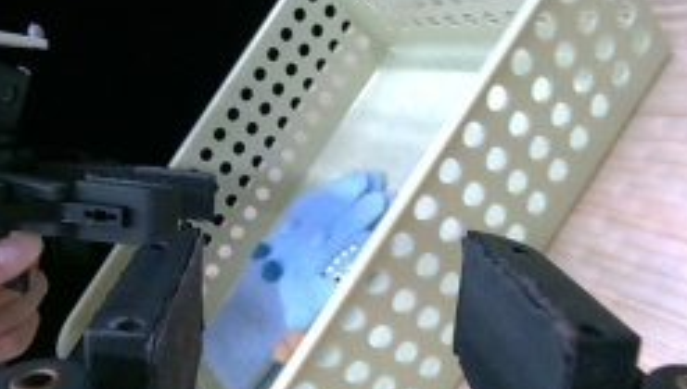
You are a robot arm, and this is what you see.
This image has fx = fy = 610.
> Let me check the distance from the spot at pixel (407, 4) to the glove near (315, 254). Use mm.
It's about 159 mm.
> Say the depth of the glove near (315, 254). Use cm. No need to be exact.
Maybe 32 cm.
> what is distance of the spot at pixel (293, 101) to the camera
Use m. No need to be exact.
I'd estimate 0.40 m.
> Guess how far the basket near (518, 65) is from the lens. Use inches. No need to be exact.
The depth is 9 in.
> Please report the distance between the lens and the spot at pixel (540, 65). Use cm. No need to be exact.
The camera is 22 cm from the spot at pixel (540, 65).
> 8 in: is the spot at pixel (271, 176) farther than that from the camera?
yes
